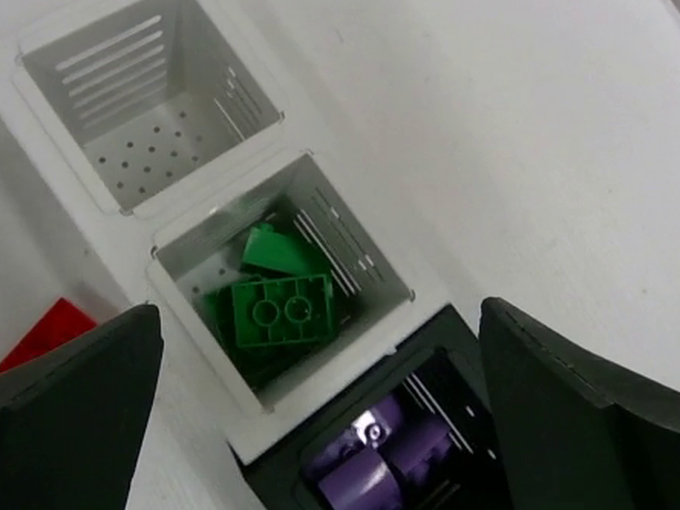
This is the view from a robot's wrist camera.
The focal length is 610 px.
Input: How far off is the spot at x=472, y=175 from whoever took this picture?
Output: approx. 0.413 metres
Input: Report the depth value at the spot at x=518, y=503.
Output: approx. 0.119 metres
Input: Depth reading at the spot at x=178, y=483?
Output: approx. 0.334 metres
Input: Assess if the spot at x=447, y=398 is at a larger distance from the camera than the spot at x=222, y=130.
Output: no
